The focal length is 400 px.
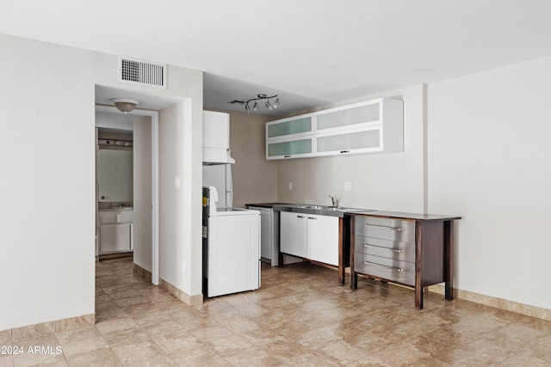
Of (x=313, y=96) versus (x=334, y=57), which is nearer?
(x=334, y=57)

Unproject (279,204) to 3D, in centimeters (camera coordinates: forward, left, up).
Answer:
(591, -6, -32)

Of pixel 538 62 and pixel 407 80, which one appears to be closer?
pixel 538 62

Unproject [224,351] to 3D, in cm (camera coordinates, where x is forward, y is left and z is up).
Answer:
(288, 37, -122)

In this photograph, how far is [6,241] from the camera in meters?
3.04

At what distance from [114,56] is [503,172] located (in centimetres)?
381

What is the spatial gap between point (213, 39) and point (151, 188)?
2.38 meters

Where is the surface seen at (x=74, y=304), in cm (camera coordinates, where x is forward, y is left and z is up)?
(332, 169, -102)

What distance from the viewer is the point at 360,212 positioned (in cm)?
452

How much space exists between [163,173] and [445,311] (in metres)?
3.34

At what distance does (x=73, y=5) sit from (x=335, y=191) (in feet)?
12.9

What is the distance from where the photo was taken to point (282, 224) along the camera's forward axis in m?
5.66

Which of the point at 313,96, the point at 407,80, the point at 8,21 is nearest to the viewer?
the point at 8,21

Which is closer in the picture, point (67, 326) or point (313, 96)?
point (67, 326)

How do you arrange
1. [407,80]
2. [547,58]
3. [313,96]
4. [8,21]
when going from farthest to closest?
[313,96]
[407,80]
[547,58]
[8,21]

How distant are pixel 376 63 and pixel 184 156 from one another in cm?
212

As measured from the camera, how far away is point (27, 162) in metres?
3.12

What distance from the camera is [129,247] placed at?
21.9ft

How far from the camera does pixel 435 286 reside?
14.6 ft

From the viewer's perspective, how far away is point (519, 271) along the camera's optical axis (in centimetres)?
376

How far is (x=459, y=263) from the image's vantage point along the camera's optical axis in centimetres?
423

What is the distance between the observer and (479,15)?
2701 mm

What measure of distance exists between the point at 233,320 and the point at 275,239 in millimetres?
2303
